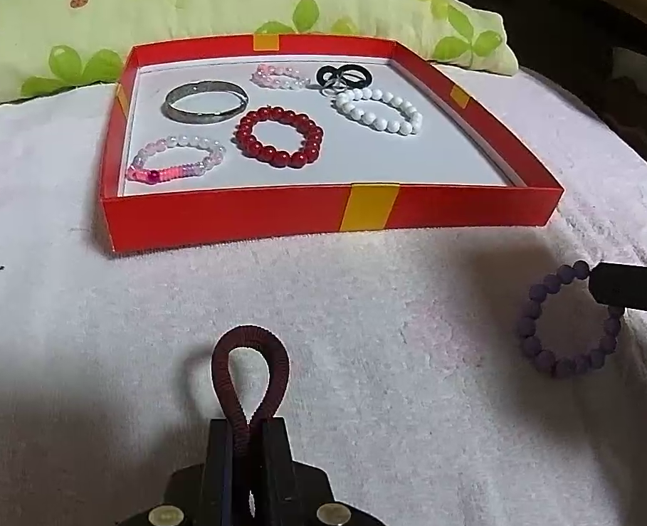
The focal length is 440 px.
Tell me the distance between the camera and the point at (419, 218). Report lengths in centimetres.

23.1

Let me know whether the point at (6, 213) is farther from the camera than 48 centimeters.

No

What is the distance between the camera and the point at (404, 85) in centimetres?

39.2

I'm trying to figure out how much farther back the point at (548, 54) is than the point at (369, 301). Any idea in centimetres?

66.6

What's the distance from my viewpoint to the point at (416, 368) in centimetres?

17.3

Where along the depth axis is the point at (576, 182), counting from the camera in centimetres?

34.2

